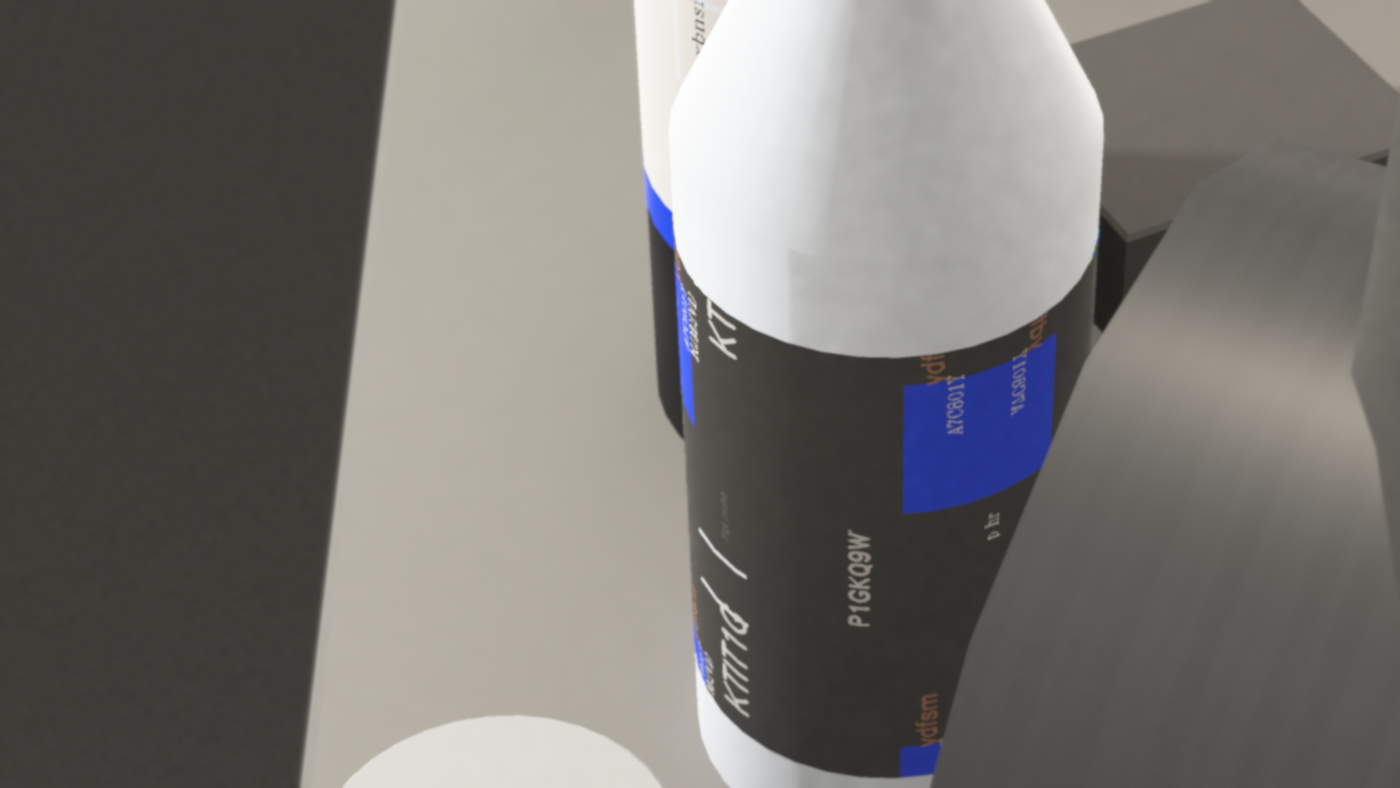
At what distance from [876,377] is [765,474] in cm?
2.6

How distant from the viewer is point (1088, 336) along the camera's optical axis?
425 mm

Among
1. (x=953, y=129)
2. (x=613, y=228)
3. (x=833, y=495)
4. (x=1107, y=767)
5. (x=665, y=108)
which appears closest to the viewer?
(x=1107, y=767)

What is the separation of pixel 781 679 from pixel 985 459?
50mm

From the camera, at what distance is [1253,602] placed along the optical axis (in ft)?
0.767

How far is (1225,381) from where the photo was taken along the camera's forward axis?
9.54 inches

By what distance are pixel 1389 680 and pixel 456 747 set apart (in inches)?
7.60

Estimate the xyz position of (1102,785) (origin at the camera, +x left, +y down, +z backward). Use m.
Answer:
(-0.029, 0.028, -0.234)

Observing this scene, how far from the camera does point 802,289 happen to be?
39.8 cm

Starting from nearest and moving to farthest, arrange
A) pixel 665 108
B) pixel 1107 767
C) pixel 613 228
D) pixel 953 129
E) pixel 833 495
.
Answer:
pixel 1107 767 < pixel 953 129 < pixel 833 495 < pixel 665 108 < pixel 613 228

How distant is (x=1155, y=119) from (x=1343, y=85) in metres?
0.034

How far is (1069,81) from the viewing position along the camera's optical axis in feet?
1.319

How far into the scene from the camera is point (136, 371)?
1882mm

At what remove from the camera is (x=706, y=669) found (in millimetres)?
464

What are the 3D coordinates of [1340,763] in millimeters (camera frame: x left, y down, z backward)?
(-45, 26, -227)

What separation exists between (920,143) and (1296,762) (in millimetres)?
170

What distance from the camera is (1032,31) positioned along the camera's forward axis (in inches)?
15.54

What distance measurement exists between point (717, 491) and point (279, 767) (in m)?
1.246

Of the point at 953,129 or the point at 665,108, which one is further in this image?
the point at 665,108

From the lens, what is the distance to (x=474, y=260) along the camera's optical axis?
0.566m

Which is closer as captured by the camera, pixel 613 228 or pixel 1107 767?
pixel 1107 767

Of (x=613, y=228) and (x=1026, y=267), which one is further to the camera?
(x=613, y=228)

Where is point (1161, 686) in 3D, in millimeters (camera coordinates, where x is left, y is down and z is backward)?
(-33, 21, -233)
